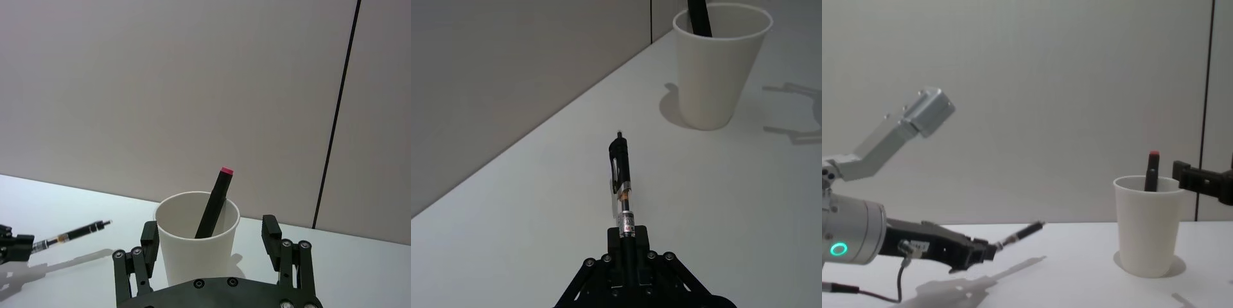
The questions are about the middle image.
Would the pen at column 621, row 176 be more than 410 mm from the camera in this shot? Reply YES or NO. Answer: NO
which one closer to camera, point column 466, row 223 or point column 587, row 291? Tell me briefly. Answer: I'd say point column 587, row 291.
Distance from the pen at column 621, row 176 to point column 787, row 183? Tell me briefly. Answer: Around 174 mm.
What distance is point column 659, row 33 from the camera at? Tell me briefly. Answer: Its depth is about 476 mm.
